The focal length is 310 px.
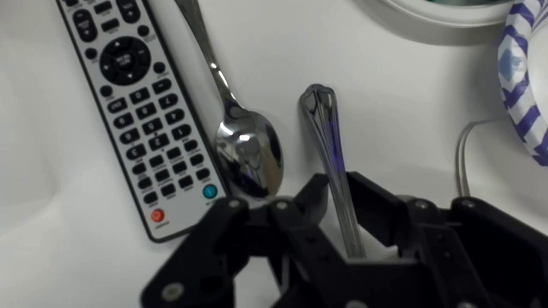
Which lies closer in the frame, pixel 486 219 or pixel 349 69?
pixel 486 219

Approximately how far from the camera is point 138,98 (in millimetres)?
174

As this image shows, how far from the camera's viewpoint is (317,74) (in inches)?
7.79

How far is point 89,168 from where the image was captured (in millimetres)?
193

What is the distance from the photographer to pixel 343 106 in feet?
0.640

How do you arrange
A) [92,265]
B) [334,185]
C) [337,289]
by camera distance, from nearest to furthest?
[337,289], [334,185], [92,265]

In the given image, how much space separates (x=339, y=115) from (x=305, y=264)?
0.422ft

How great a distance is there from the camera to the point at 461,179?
0.188 m

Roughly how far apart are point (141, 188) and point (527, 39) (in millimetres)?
224

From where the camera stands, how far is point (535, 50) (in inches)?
7.34

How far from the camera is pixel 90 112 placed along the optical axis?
19.7 cm

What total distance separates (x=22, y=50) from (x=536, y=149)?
0.308 metres

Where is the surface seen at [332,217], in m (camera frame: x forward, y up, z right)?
(0.176, -0.035, 0.032)

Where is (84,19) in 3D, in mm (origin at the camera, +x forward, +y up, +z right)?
(181, 78, -111)

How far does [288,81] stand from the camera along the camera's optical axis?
0.649 ft

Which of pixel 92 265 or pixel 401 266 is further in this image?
pixel 92 265

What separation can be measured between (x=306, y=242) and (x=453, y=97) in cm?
15.7

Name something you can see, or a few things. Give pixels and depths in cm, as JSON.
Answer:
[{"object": "fork", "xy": [335, 164], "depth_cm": 16.2}]
